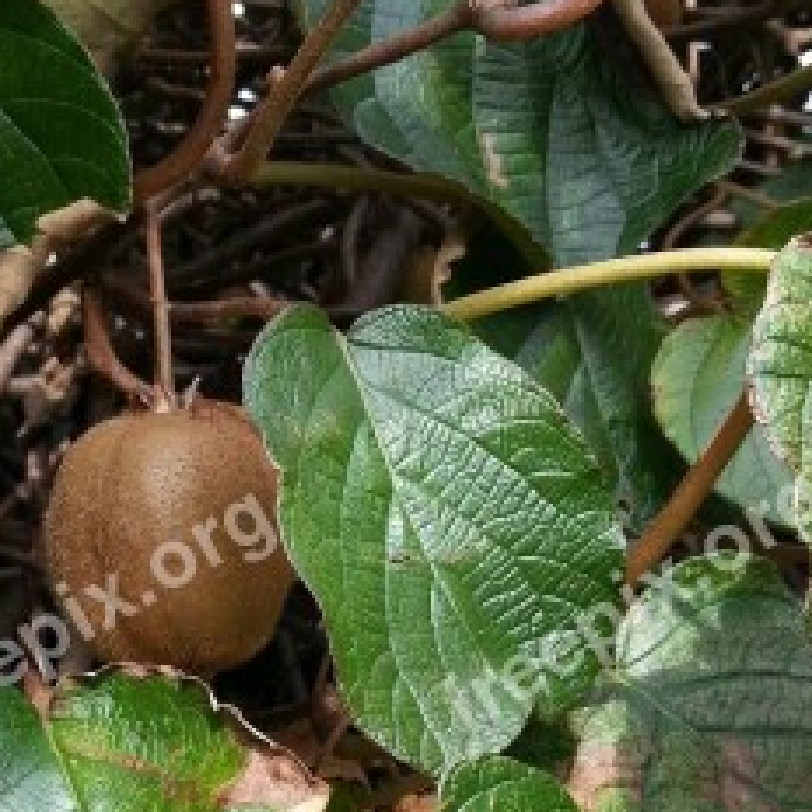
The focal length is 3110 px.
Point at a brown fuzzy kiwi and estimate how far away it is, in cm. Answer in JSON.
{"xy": [169, 537], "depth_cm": 65.7}
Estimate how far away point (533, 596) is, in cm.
66.7
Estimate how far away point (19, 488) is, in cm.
80.9
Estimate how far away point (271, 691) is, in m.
0.786
